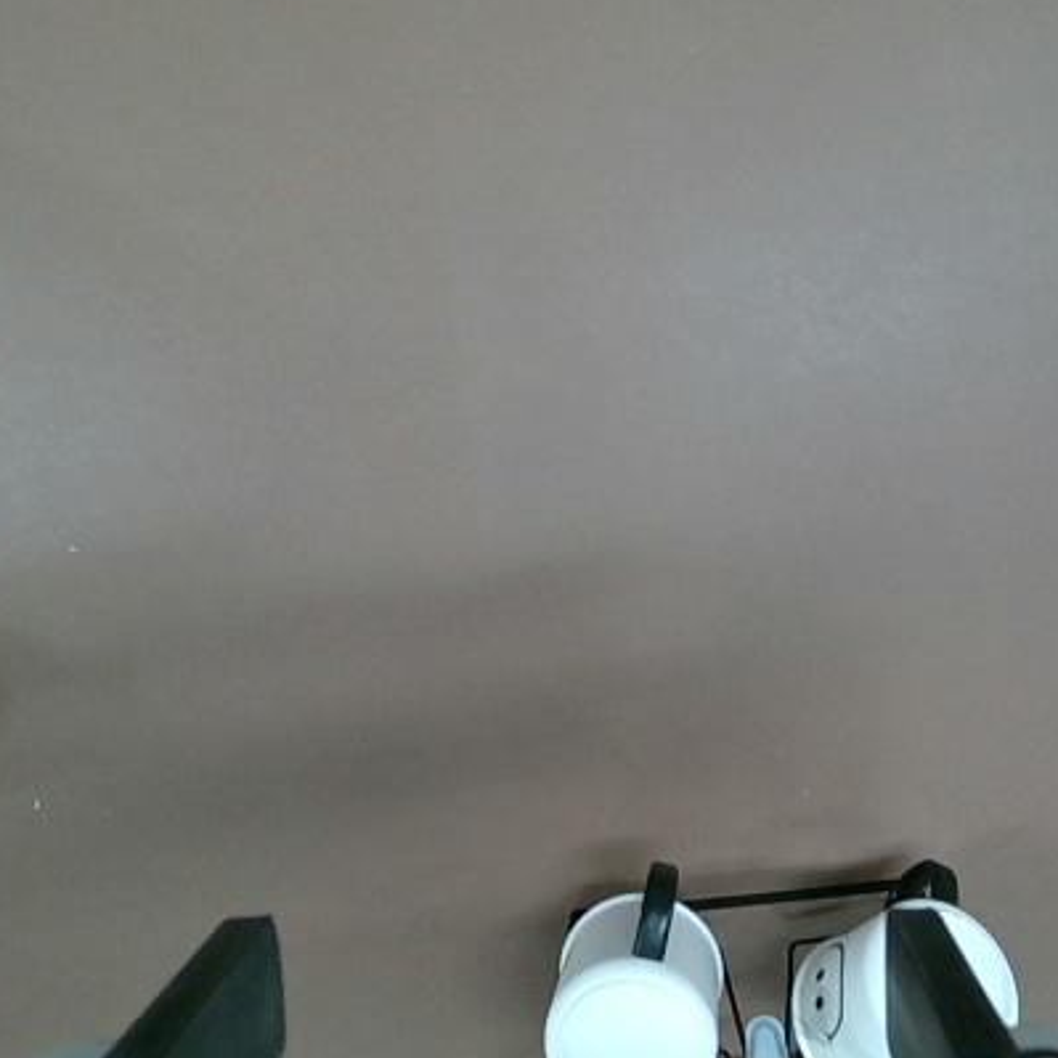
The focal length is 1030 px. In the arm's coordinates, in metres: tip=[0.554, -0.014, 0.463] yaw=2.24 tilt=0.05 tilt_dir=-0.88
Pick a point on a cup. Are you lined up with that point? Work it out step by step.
Cup: at (632, 1022)
Spot straight below the gripper: (669, 565)
Gap right in the image ≈ -0.018 m
Gap up in the image ≈ -0.215 m
Image right, in the arm's axes = (cos(yaw), sin(yaw)) = (cos(2.24), sin(2.24)) = (-0.620, 0.784)
Image up, in the arm's axes = (-sin(yaw), cos(yaw)) = (-0.784, -0.620)
Move = gap right * image right + gap up * image up = -0.018 * (-0.620, 0.784) + (-0.215) * (-0.784, -0.620) = (0.180, 0.119) m
Goal = tip + move = (0.554, -0.014) + (0.180, 0.119) = (0.734, 0.105) m
Length of the move = sqrt(0.180^2 + 0.119^2) = 0.216 m
Lined up (within 0.02 m)? 0.216 >= 0.02, so no
